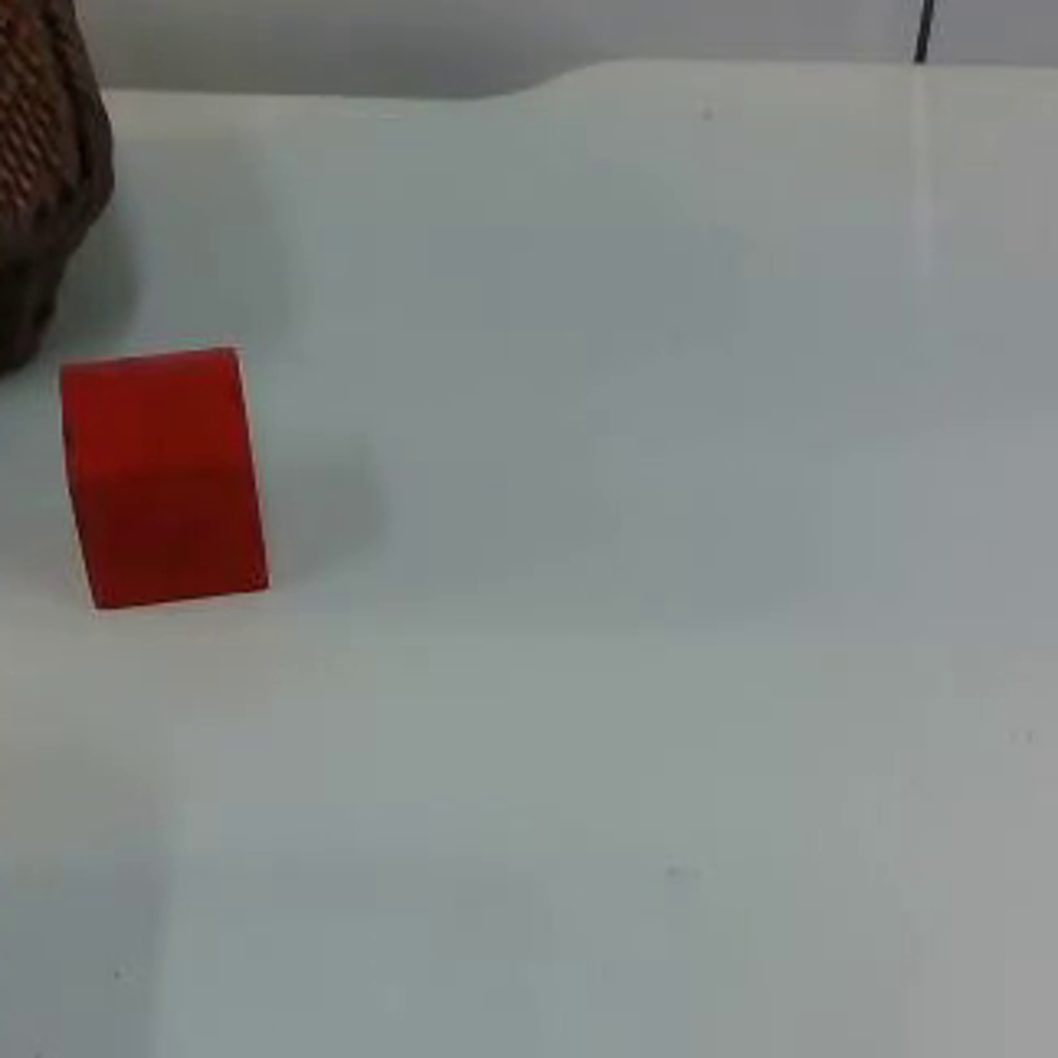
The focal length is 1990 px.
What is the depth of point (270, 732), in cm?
52.5
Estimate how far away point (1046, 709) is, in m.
0.517
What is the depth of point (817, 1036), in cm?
45.5
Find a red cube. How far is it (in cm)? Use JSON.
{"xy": [155, 424], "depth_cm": 53.4}
